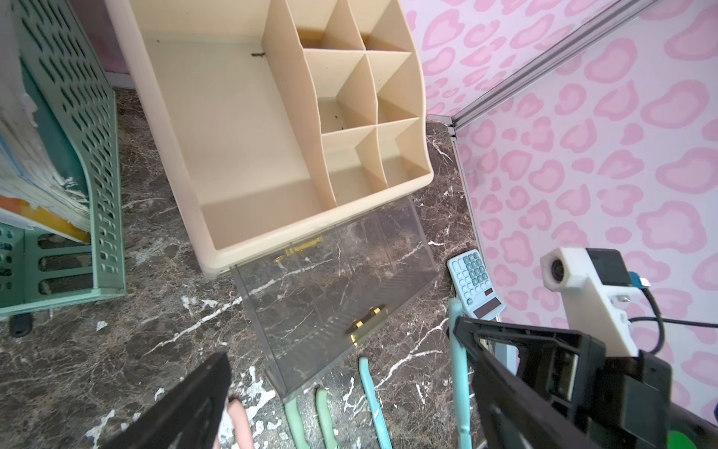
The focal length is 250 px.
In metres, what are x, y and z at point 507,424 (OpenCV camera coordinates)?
(0.049, 0.059, 0.078)

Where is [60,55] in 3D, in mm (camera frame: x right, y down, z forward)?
(-246, -134, 212)

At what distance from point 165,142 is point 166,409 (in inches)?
4.35

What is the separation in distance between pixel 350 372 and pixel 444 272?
0.305m

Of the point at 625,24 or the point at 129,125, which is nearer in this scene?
the point at 129,125

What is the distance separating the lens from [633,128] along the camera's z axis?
0.481 m

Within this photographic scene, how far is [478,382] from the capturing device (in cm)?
9.3

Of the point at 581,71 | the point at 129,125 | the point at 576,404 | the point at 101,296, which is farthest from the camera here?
the point at 581,71

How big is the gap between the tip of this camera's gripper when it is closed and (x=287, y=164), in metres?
0.147

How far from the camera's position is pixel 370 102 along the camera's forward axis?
201 millimetres

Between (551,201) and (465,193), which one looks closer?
(551,201)

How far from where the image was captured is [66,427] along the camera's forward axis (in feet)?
0.875

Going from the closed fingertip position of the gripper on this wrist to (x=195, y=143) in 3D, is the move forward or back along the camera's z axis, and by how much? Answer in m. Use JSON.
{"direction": "forward", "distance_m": 0.070}

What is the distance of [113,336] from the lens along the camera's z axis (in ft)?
0.978

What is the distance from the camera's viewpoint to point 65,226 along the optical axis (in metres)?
0.243

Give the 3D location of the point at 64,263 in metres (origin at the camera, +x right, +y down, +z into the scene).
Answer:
(-0.330, 0.042, 0.289)

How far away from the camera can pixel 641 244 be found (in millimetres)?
493

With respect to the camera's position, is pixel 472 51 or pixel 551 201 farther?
pixel 551 201

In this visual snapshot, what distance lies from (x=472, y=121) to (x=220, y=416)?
0.843 m

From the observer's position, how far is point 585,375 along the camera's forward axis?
0.532ft

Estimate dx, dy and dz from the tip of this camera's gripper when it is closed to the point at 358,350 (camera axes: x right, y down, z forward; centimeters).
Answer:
(1.4, 16.1, 35.2)

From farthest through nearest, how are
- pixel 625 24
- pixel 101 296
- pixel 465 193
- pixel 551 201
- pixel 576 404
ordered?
1. pixel 465 193
2. pixel 551 201
3. pixel 625 24
4. pixel 101 296
5. pixel 576 404

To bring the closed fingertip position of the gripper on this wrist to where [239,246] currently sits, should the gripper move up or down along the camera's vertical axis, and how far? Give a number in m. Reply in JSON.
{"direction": "up", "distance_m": 0.038}

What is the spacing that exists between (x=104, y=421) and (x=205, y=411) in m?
0.341

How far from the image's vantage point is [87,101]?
258 mm

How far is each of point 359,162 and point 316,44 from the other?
0.349 ft

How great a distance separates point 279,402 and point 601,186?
28.71 inches
